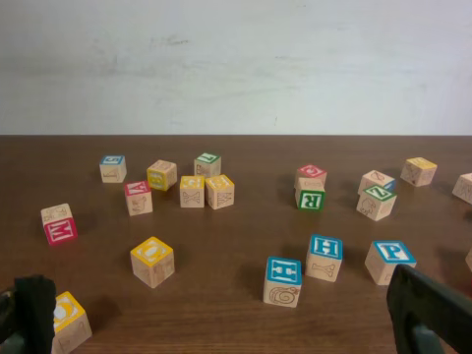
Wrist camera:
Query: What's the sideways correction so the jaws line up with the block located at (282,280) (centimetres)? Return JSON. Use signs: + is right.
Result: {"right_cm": 6.2}
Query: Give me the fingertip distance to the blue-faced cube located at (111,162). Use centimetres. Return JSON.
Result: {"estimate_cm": 39.7}
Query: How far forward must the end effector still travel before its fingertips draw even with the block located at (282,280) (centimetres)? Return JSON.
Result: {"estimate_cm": 13.8}
